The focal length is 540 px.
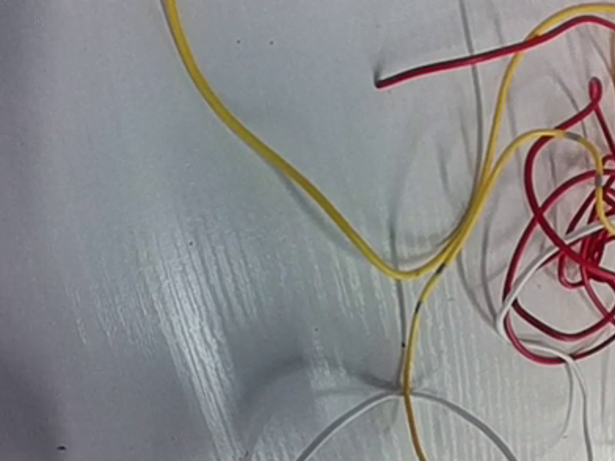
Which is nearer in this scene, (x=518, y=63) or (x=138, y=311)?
(x=138, y=311)

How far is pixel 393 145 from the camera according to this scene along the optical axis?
0.408 ft

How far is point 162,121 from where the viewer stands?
0.10 m

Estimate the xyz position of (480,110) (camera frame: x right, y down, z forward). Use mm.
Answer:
(46, -32, 134)

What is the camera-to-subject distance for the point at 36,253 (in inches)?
3.78

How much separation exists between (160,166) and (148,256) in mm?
18

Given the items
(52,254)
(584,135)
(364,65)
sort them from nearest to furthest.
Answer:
1. (52,254)
2. (364,65)
3. (584,135)

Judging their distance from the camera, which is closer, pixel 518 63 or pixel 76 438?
pixel 76 438

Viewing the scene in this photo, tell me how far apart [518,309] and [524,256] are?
0.01 m

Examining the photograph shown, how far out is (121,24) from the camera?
0.10 metres

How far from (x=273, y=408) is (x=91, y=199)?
0.199ft

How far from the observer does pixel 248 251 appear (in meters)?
0.11

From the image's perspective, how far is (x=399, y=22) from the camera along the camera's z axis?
12.3cm

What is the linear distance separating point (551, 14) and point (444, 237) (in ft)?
0.26

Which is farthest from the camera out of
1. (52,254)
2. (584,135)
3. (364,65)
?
(584,135)

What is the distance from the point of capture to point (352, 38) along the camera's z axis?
0.12 metres

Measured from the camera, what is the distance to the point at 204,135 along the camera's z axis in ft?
0.35

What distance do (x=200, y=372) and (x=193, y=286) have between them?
0.062 ft

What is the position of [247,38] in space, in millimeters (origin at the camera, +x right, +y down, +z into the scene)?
(-13, -41, 109)

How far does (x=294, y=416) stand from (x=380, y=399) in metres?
0.02

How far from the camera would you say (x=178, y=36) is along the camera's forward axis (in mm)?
103

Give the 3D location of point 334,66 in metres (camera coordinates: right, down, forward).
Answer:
(0.006, -0.037, 0.117)

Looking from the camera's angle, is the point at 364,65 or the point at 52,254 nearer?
the point at 52,254
